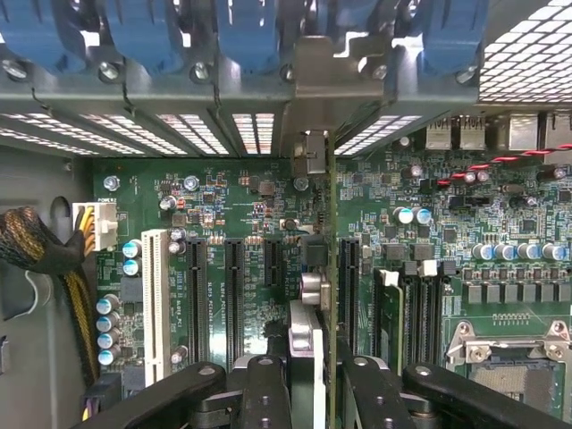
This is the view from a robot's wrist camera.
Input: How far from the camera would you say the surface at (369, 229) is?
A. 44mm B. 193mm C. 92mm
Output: B. 193mm
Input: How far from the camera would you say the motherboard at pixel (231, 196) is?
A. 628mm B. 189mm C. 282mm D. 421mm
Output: B. 189mm
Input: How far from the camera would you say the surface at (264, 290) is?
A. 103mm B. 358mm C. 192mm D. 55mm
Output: C. 192mm
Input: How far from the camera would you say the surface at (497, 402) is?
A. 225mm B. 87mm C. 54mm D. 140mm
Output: B. 87mm
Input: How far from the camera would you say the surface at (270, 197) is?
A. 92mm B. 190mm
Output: B. 190mm
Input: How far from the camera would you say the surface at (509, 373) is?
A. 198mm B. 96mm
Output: A. 198mm
